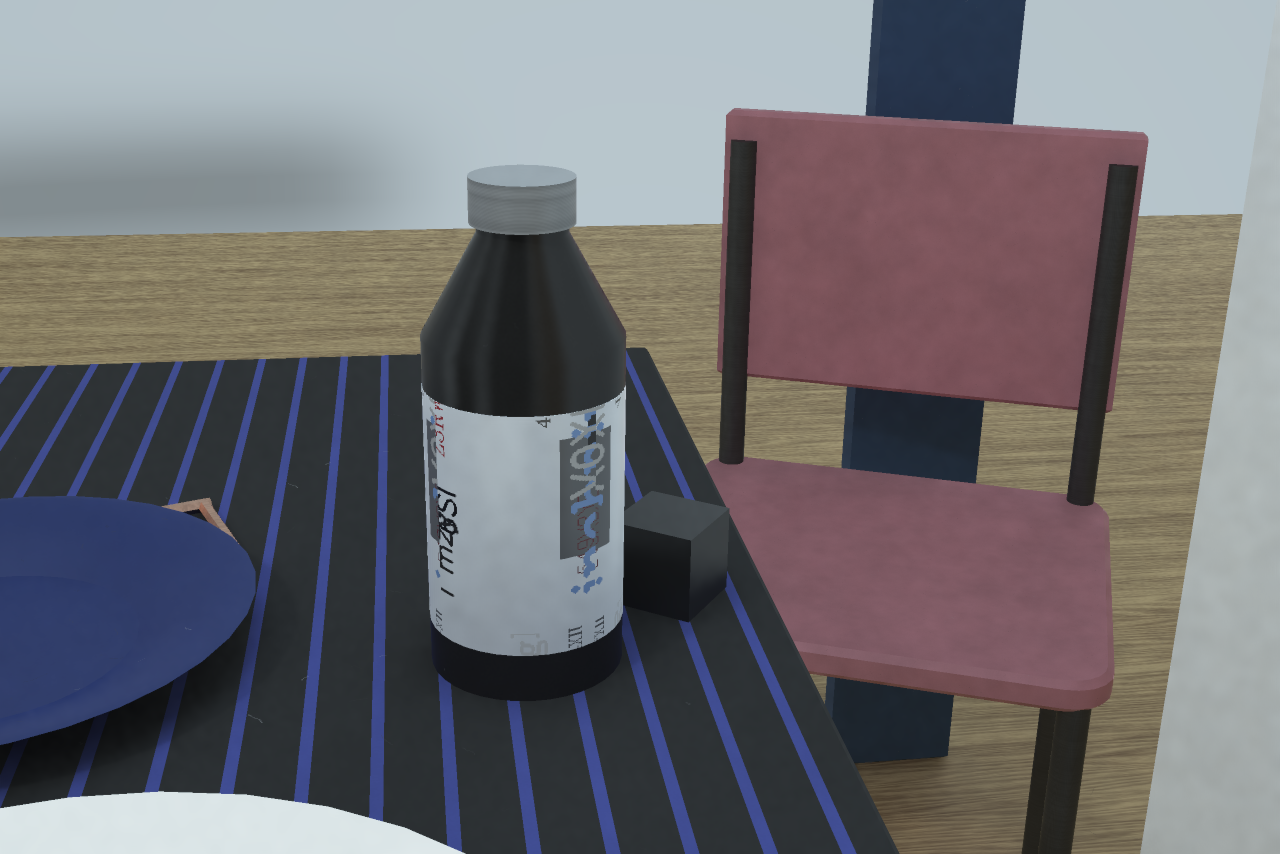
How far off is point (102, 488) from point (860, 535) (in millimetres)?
1042

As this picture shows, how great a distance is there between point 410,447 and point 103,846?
29.1 cm

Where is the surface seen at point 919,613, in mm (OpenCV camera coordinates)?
(253, 169, 1372)

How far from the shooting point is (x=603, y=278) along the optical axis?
4.161 m

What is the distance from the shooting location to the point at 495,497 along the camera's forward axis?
0.419 metres

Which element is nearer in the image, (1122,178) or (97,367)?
(97,367)

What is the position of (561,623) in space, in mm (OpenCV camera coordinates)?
(-22, 56, 435)

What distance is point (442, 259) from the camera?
432.3 cm

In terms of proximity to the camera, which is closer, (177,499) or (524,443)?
(524,443)

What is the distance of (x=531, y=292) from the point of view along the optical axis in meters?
0.408

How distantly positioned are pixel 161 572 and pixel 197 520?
2.7cm

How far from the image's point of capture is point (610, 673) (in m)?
0.456

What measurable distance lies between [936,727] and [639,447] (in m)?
1.435

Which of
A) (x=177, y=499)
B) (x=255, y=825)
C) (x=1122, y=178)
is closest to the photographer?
(x=255, y=825)

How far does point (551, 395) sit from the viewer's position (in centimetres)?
40.9

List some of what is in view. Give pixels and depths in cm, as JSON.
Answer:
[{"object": "bottle", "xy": [524, 449], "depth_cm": 41.3}]

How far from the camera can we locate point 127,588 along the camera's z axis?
492 millimetres

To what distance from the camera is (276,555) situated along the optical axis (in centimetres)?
52.9
